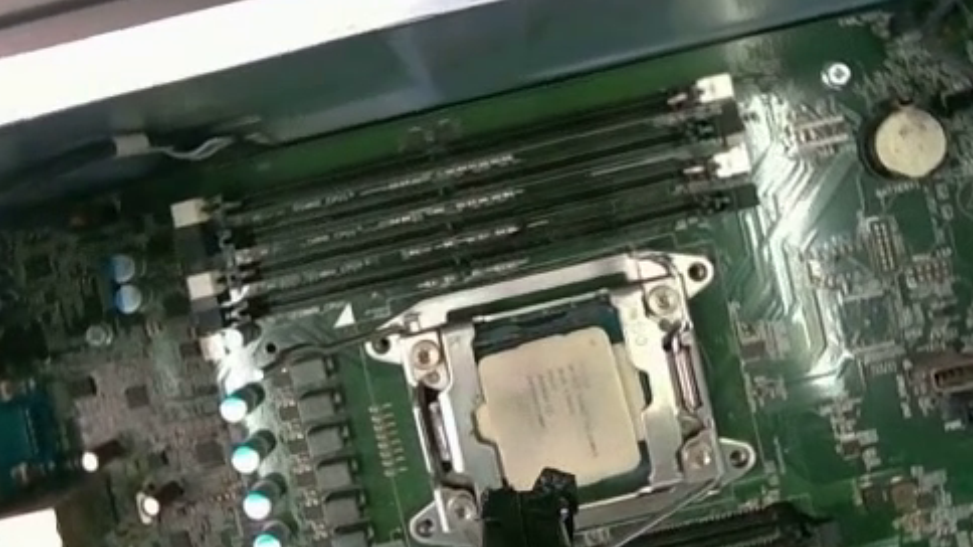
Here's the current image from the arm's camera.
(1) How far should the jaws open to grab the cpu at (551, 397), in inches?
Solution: 1.9 in
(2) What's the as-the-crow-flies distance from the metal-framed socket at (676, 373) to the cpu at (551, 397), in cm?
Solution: 3.7 cm
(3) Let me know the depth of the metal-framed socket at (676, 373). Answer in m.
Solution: 0.228 m
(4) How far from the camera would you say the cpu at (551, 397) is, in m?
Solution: 0.226 m
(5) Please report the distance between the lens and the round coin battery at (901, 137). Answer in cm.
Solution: 22.6 cm
